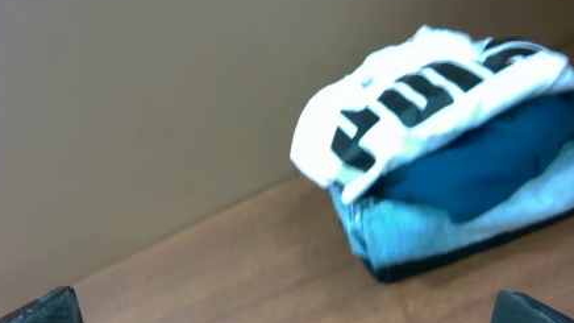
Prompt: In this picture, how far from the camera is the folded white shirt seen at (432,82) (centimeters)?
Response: 36.1 cm or so.

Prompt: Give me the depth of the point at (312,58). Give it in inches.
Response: Looks like 22.3 in.

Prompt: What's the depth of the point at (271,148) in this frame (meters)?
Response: About 0.616 m.

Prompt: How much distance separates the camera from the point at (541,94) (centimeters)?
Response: Depth: 33.2 cm.

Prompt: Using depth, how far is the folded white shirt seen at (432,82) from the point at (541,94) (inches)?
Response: I'd say 3.3 in.

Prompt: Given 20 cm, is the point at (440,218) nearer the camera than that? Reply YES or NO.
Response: NO

